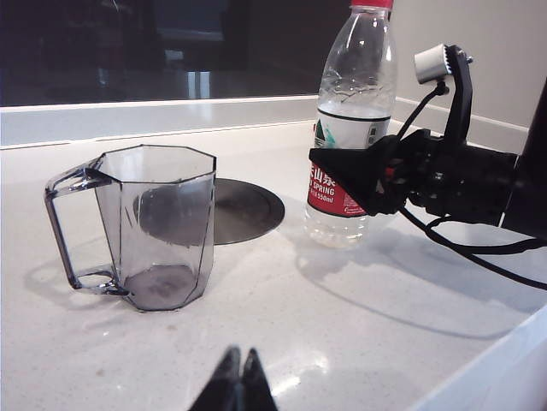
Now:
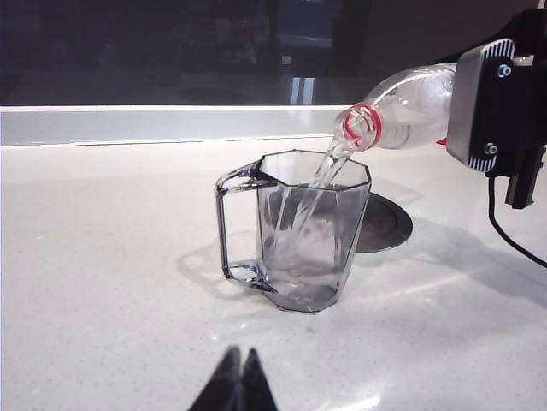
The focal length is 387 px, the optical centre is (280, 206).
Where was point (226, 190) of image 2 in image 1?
[54, 192]
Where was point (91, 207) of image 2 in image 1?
out of view
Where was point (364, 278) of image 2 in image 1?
[233, 268]
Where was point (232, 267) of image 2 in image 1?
[82, 275]
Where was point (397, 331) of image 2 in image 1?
[260, 314]
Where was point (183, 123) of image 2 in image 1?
[43, 125]
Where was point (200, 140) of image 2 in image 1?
[66, 142]
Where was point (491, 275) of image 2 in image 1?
[351, 248]
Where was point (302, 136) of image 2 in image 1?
[184, 131]
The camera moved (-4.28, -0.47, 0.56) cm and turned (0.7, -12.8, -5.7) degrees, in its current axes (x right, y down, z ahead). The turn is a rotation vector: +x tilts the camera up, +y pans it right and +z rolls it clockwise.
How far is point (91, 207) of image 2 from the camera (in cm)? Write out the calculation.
In image 1: out of view, so can't triangulate
Estimated depth ≈ 41.3 cm
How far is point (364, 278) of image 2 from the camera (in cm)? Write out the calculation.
In image 1: (233, 268)
Lens distortion: small
Corrected for the turn = (233, 268) rotated by (-0.7, 12.8, 5.7) degrees = (314, 272)
Parallax in x = 314 − 364 = -50 px
Pixels from centre = 314 − 280 = 34 px
Depth = (focal length × move right − pixels from centre × move ahead) ÷ parallax = (387 × (-4.28) − 34 × 0.56) ÷ (-50) = (-1656.36 − 19.04) ÷ (-50) = -1675.4 ÷ (-50) = 33.5 cm
